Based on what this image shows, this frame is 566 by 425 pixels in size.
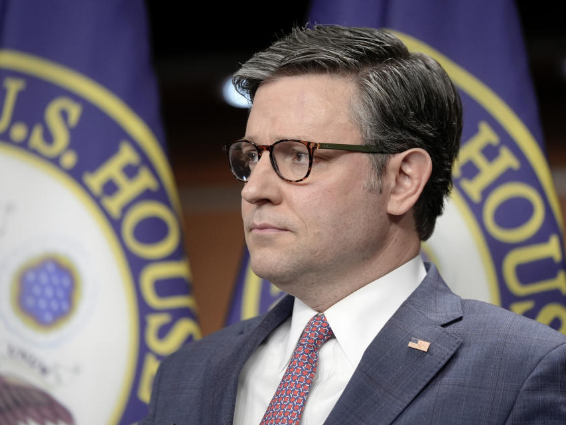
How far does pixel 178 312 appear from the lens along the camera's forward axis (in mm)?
4510

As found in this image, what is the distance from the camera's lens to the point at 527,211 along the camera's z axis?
161 inches

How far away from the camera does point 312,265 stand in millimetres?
2877

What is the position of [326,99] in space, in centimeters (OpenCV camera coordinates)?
(8, -22, 296)

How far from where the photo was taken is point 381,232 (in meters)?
3.00

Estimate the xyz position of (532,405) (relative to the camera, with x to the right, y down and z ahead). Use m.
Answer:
(0.39, 0.30, 2.42)

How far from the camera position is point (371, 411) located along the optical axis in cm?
257

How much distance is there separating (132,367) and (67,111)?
2.59ft

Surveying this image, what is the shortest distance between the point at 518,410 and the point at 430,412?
16 centimetres

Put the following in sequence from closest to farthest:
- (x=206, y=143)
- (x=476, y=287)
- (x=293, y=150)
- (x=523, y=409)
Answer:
1. (x=523, y=409)
2. (x=293, y=150)
3. (x=476, y=287)
4. (x=206, y=143)

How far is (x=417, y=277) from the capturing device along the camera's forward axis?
10.2ft

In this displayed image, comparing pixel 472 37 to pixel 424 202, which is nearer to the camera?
pixel 424 202

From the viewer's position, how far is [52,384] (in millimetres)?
4313

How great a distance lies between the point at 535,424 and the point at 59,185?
2378 mm

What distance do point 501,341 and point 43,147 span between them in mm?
2186

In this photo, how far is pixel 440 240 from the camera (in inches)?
162

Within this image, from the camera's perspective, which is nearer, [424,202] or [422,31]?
[424,202]

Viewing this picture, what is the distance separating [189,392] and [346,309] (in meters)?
0.48

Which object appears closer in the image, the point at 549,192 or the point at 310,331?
the point at 310,331

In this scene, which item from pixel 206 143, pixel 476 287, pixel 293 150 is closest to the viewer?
pixel 293 150

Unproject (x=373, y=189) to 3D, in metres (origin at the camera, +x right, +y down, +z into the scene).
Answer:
(0.17, -0.04, 2.94)

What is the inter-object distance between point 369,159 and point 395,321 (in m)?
0.33

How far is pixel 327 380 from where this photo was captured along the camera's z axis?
284 centimetres
